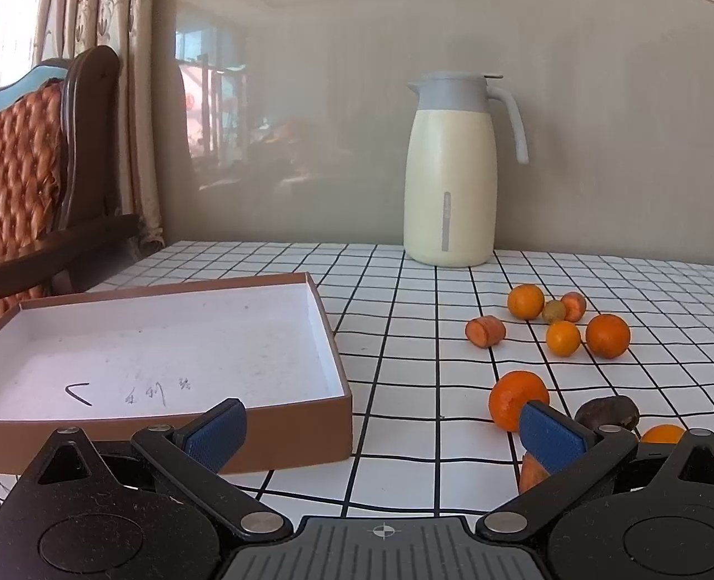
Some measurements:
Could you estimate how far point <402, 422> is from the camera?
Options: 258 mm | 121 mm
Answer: 258 mm
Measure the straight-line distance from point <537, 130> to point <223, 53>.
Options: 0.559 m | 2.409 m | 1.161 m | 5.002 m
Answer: 0.559 m
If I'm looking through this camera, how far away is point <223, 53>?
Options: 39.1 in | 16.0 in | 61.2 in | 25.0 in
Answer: 25.0 in
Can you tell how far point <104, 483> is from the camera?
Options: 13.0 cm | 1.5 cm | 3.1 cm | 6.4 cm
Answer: 6.4 cm
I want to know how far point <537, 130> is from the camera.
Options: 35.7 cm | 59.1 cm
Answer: 59.1 cm
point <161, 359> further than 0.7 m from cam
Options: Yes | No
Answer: No
